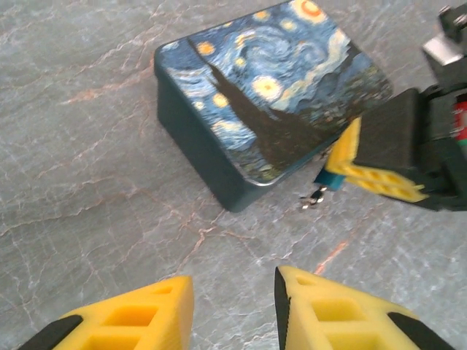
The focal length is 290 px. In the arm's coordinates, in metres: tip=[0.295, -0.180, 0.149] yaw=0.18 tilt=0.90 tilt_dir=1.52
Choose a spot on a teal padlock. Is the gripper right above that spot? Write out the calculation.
Teal padlock: pixel (332, 179)
Spot straight below the gripper: (183, 293)
Gap right in the picture ≈ 0.092 m
Gap up in the picture ≈ 0.074 m
Picture right, in the arm's axes = (cos(yaw), sin(yaw)) = (cos(0.18), sin(0.18)) = (0.984, 0.179)
Picture up, in the arm's axes = (-sin(yaw), cos(yaw)) = (-0.179, 0.984)
Move = gap right × picture right + gap up × picture up = 0.092 × (0.984, 0.179) + 0.074 × (-0.179, 0.984) = (0.077, 0.089) m
Target = tip + move = (0.295, -0.180) + (0.077, 0.089) = (0.372, -0.091) m
Distance to move = √(0.077² + 0.089²) = 0.118 m
Lined up (within 0.02 m)? 0.118 ≥ 0.02, so no
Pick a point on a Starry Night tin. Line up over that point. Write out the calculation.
Starry Night tin: pixel (270, 95)
Spot straight below the gripper: (183, 293)
Gap right in the picture ≈ 0.047 m
Gap up in the picture ≈ 0.136 m
Picture right, in the arm's axes = (cos(yaw), sin(yaw)) = (cos(0.18), sin(0.18)) = (0.984, 0.179)
Picture up, in the arm's axes = (-sin(yaw), cos(yaw)) = (-0.179, 0.984)
Move = gap right × picture right + gap up × picture up = 0.047 × (0.984, 0.179) + 0.136 × (-0.179, 0.984) = (0.022, 0.142) m
Target = tip + move = (0.295, -0.180) + (0.022, 0.142) = (0.317, -0.038) m
Distance to move = √(0.022² + 0.142²) = 0.144 m
Lined up already (within 0.02 m)? 0.144 ≥ 0.02, so no
